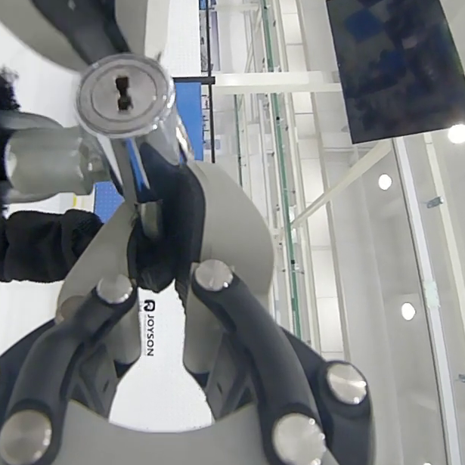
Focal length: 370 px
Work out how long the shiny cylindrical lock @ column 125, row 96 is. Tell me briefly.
Roughly 33 mm.
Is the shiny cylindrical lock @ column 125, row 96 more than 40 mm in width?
No.
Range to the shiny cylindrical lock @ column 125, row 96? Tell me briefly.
About 76 mm.
